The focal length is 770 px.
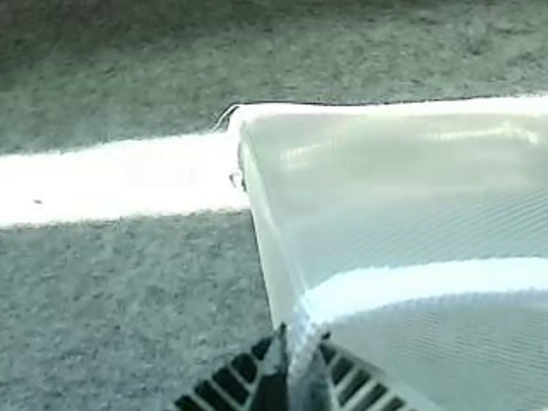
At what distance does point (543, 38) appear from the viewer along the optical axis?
0.359 metres

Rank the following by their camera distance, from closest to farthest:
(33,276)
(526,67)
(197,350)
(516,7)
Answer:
(197,350)
(33,276)
(526,67)
(516,7)

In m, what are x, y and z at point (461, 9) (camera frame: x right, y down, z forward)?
(0.093, -0.097, 0.383)

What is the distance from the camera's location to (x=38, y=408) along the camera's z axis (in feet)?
0.850

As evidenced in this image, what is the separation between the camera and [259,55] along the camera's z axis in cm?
37.7

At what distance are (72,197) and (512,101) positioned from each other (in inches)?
7.53

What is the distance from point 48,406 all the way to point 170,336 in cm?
4.5

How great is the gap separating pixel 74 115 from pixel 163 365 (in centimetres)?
14.7

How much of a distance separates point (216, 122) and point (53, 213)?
0.080m

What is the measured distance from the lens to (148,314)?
0.917ft

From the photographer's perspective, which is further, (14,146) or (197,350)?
(14,146)

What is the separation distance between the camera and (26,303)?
0.291m

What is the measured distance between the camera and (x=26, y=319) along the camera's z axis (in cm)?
28.6

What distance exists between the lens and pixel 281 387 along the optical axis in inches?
4.94

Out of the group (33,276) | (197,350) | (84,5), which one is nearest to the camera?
(197,350)

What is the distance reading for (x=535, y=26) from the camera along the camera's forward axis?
0.366 m

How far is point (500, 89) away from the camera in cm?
33.9

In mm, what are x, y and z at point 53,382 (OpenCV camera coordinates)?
(-74, 60, 266)

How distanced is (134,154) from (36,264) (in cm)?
6.5

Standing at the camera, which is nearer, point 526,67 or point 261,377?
point 261,377

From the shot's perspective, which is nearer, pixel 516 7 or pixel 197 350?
pixel 197 350

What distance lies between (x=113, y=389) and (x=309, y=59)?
18.5 centimetres

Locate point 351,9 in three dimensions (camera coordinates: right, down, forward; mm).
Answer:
(40, -99, 394)
